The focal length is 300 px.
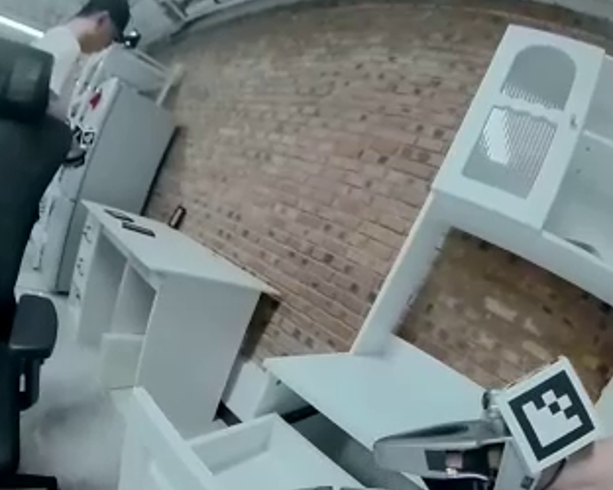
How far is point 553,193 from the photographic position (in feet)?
2.005

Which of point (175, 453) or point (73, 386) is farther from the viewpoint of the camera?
point (73, 386)

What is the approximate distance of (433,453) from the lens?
187 mm

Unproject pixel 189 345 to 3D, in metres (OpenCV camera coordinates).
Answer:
(-0.460, 0.364, 1.068)

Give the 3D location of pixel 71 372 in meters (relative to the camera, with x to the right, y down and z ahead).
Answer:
(-1.195, 0.541, 1.193)

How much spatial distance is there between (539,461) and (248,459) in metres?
0.522

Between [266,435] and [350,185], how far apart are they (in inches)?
42.78

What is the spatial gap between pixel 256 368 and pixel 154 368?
19.86 inches

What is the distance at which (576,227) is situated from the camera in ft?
2.482

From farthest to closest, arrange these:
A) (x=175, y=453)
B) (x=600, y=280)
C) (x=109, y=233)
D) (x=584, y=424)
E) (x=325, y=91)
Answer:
1. (x=325, y=91)
2. (x=109, y=233)
3. (x=600, y=280)
4. (x=175, y=453)
5. (x=584, y=424)

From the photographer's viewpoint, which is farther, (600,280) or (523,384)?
(600,280)

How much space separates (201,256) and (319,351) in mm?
708

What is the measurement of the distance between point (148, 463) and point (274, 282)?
1.169m

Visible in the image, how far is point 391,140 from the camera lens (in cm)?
130.1

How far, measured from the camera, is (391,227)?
118.5 cm

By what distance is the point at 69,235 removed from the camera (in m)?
1.904

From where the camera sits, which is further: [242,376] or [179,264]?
[242,376]

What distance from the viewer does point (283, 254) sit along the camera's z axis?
1.447 m

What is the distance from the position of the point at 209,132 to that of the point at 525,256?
204.8 cm

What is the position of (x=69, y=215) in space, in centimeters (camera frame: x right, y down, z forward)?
(-163.9, -30.7, 188.5)

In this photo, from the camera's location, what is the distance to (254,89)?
196.9cm

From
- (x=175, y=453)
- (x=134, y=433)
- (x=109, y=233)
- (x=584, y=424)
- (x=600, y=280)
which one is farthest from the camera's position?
(x=109, y=233)

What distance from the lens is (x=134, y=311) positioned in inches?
47.05
